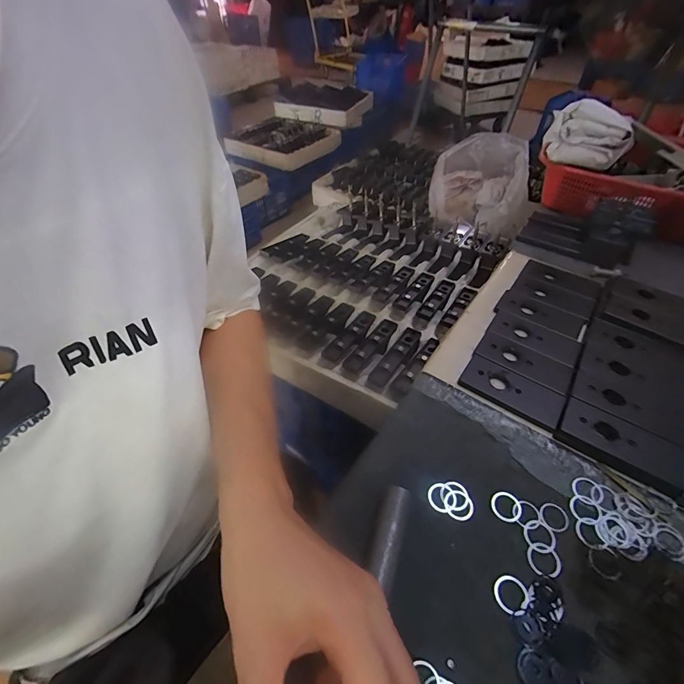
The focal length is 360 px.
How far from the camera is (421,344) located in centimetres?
67.0

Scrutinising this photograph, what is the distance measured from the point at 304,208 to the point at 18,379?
7.531 ft

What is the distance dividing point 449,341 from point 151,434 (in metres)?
0.344

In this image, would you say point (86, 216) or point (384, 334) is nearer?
point (86, 216)

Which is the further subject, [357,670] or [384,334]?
[384,334]

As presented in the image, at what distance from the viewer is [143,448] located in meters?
0.266

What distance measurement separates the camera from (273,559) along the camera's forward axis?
20.8 cm

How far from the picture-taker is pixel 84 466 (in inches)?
9.40

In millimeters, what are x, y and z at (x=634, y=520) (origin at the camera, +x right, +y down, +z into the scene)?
(256, 156, 320)

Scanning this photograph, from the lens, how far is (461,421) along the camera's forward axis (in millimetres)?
388

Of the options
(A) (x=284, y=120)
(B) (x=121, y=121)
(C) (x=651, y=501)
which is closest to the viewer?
(B) (x=121, y=121)

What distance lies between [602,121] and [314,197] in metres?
0.994

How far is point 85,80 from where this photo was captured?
187mm

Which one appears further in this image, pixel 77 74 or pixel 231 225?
pixel 231 225

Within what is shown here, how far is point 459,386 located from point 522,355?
93mm

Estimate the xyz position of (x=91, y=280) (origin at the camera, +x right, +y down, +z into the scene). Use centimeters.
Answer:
(-14.2, -3.5, 20.6)

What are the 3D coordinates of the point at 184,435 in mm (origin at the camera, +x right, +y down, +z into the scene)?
(-123, 73, 283)

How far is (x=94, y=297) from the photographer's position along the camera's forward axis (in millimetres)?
210

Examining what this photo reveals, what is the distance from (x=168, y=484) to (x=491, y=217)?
3.774ft

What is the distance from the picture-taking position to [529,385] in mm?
407

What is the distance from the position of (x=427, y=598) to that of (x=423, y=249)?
0.773 m

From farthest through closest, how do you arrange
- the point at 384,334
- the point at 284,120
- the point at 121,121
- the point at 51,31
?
the point at 284,120 > the point at 384,334 > the point at 121,121 > the point at 51,31

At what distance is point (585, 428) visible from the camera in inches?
14.23
